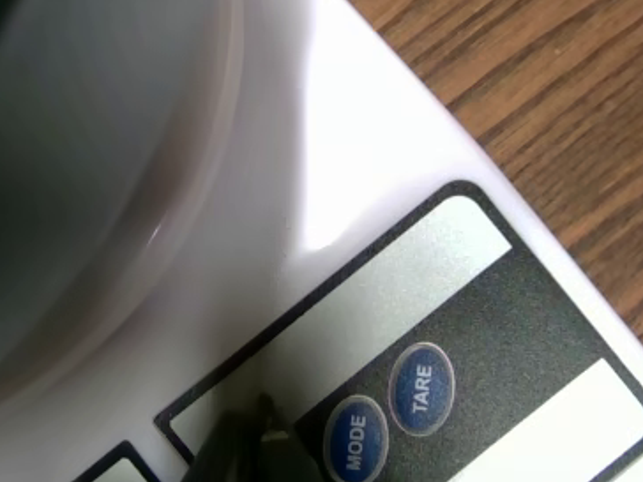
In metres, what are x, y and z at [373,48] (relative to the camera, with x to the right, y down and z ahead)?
(0.009, -0.034, 0.103)

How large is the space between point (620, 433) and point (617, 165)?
0.053 meters

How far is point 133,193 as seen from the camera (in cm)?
9.7

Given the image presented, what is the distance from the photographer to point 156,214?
0.323 ft

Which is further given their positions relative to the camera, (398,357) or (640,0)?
(640,0)

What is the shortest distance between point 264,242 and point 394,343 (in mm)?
28

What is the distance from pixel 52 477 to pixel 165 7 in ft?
0.275

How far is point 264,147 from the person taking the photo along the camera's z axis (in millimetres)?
101

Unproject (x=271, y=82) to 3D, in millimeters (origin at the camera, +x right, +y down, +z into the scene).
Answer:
(-9, -28, 102)

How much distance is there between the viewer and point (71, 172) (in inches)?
3.61

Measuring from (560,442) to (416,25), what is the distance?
8.7 centimetres

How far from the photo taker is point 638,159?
12.3 cm

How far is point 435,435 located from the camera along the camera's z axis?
0.099 m

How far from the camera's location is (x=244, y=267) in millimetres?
99

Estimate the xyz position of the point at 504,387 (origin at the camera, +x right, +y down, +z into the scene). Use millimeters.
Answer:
(30, 25, 100)

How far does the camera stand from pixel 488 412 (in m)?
0.100

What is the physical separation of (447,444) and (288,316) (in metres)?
0.034

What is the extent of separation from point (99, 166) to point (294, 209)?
0.111 feet

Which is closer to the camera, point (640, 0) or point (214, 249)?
point (214, 249)

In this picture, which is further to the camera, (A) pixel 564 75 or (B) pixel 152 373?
(A) pixel 564 75

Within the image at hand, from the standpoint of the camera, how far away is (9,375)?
0.095 metres
